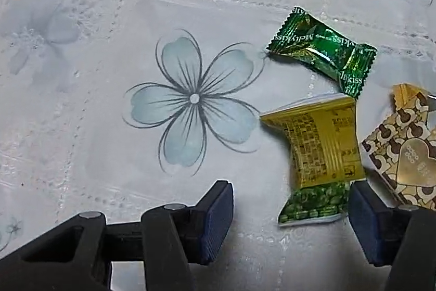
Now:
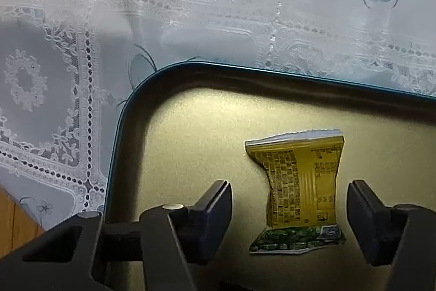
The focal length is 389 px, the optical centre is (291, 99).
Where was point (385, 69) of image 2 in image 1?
out of view
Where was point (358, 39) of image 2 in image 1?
out of view
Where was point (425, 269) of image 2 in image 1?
on the gripper
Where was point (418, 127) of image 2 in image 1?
out of view
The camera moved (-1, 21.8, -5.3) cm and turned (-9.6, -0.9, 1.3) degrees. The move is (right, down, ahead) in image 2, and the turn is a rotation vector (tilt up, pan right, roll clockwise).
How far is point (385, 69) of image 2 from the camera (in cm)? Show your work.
Match in image 1: out of view, so can't triangulate
Estimated depth ≈ 23.4 cm
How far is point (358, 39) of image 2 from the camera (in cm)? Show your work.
Match in image 1: out of view, so can't triangulate
Estimated depth ≈ 23.5 cm
